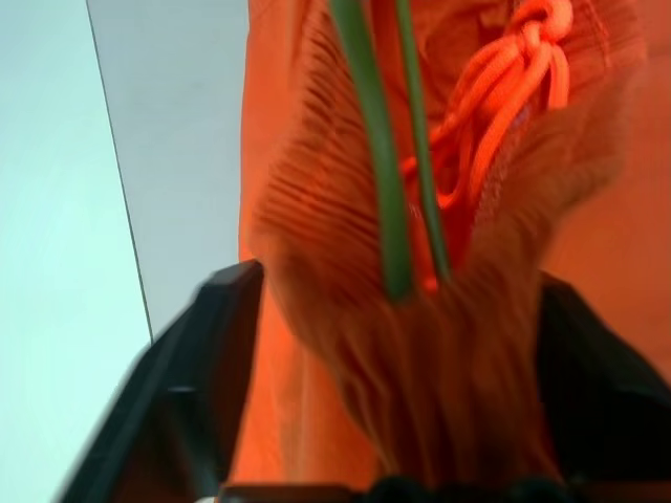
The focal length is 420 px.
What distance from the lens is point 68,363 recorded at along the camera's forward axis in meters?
0.248

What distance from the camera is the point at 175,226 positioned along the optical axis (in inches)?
9.44

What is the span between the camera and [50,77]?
327mm

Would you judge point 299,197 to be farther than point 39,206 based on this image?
No

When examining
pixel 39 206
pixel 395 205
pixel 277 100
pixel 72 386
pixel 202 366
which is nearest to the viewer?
pixel 202 366

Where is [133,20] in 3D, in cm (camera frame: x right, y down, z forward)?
(-14.7, -17.3, 30.3)

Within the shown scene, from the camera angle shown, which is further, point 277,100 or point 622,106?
point 277,100

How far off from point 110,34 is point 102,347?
0.235 metres

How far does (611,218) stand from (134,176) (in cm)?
25.6

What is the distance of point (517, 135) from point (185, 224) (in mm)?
184

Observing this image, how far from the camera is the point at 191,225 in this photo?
235 millimetres

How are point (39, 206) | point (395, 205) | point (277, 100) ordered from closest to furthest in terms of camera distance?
1. point (395, 205)
2. point (277, 100)
3. point (39, 206)

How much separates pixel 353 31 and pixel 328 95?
1.8 cm

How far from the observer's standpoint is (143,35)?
0.968ft

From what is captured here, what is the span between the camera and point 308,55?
121 millimetres

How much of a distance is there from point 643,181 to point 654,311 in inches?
1.67

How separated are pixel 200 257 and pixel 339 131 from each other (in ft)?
0.454

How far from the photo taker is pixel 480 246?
9.8 cm

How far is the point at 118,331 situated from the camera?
238 millimetres

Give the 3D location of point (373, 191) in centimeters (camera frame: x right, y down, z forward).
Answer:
(1.1, -1.7, 11.1)

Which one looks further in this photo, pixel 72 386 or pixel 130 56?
pixel 130 56

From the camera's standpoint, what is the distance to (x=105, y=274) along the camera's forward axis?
25.3cm

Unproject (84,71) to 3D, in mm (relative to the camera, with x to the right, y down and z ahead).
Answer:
(-189, -139, 311)
